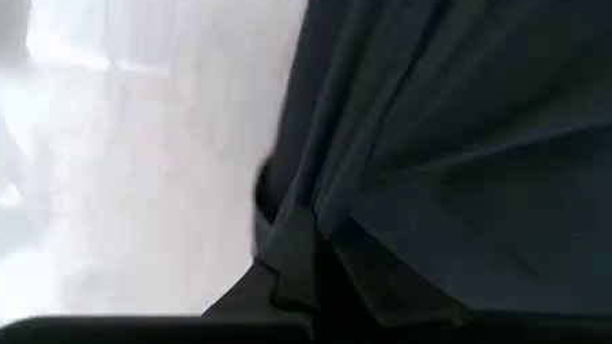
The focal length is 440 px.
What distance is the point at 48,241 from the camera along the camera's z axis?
0.217 m

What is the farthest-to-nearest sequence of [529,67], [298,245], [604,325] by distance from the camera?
[529,67], [298,245], [604,325]

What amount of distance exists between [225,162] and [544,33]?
0.131m

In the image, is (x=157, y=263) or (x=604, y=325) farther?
(x=157, y=263)

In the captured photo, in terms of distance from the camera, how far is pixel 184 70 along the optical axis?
18.5 centimetres

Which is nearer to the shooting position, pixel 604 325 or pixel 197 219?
pixel 604 325

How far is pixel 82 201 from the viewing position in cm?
20.9

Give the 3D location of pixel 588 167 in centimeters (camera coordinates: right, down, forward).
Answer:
(10.1, -0.2, 16.6)

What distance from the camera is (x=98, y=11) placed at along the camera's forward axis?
7.30 inches

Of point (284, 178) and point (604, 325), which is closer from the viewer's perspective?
point (604, 325)

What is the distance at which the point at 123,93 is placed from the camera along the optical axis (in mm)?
192

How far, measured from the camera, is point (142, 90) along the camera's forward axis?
0.625 ft

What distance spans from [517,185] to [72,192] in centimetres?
19.7

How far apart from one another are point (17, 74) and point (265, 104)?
12.6cm

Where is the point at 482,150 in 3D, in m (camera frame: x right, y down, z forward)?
(0.065, -0.008, 0.169)

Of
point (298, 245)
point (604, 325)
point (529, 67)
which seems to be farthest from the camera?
point (529, 67)

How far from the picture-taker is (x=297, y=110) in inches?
6.83

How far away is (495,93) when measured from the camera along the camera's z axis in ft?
0.536

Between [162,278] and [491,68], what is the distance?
0.169 metres

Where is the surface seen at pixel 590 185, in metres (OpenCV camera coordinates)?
(0.102, 0.005, 0.167)

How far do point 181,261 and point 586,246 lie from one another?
6.56 inches

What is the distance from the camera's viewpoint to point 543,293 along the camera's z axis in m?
0.179

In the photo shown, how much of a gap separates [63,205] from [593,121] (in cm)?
23.0
